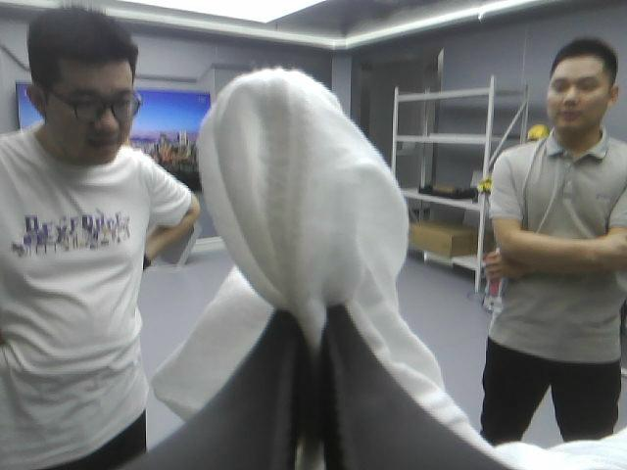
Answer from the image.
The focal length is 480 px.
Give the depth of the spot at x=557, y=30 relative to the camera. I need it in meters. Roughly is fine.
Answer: Around 4.2 m.
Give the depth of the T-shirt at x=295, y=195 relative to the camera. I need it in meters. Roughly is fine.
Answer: Around 0.1 m.
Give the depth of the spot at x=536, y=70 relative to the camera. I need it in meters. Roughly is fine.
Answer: Around 4.4 m.
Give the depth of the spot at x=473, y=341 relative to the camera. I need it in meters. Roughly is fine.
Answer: Around 3.5 m.
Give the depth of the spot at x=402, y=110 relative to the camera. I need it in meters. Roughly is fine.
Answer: Around 5.8 m.
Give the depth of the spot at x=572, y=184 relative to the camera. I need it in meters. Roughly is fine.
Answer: Around 1.4 m.
